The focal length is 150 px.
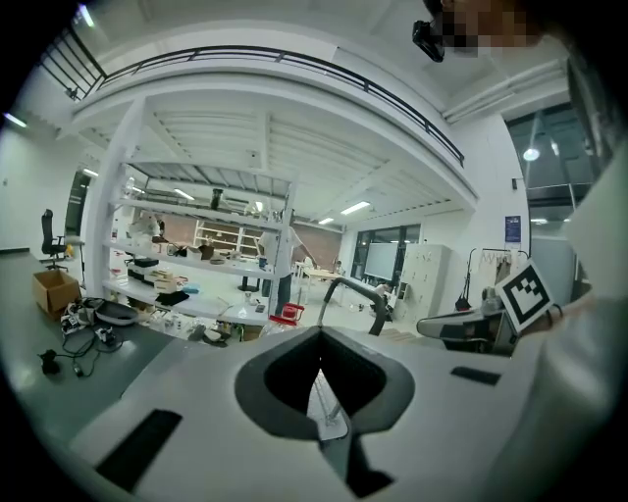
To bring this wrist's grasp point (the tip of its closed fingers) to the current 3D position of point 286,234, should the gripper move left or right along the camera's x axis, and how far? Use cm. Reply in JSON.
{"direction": "left", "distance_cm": 26.2}

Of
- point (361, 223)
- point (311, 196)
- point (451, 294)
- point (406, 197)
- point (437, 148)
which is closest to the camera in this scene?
point (437, 148)

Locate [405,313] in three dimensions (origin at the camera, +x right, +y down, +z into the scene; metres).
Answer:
(1.917, 1.304, 2.822)

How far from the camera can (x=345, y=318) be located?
9.620 ft

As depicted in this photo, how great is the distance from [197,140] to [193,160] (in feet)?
6.156

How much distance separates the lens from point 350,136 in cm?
167.9

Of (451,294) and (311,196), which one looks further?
(311,196)

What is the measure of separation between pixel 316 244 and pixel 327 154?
11.756 ft

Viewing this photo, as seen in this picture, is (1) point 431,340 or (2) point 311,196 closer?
(1) point 431,340

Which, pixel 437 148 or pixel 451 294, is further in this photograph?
pixel 451 294

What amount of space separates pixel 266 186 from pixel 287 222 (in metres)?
0.596

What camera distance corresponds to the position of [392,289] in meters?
4.064

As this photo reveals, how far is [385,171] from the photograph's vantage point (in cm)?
210.8

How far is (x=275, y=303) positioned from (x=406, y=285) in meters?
2.928

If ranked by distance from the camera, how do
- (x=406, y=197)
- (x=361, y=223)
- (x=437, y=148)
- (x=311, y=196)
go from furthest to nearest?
(x=361, y=223), (x=311, y=196), (x=406, y=197), (x=437, y=148)

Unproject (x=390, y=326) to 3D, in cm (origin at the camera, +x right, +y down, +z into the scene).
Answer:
(151.3, 151.7, 273.5)

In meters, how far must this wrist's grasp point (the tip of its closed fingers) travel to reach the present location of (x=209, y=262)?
1.326

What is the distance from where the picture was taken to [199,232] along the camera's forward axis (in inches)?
179.01

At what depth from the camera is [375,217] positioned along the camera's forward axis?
481.4cm

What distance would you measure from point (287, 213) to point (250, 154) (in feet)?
7.026

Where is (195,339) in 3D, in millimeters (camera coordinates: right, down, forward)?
(-1183, 846, 1089)

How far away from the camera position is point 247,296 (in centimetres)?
144.6

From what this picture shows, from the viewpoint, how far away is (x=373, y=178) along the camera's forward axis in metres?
2.416

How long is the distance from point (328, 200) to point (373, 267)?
110.23 inches

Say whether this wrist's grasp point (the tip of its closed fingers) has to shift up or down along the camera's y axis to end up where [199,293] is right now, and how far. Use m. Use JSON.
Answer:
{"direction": "down", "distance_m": 0.375}

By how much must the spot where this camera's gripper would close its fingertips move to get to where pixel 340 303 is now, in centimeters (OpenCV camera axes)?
(59.3, 121.9, 351.5)

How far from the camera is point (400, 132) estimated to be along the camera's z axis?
1341 millimetres
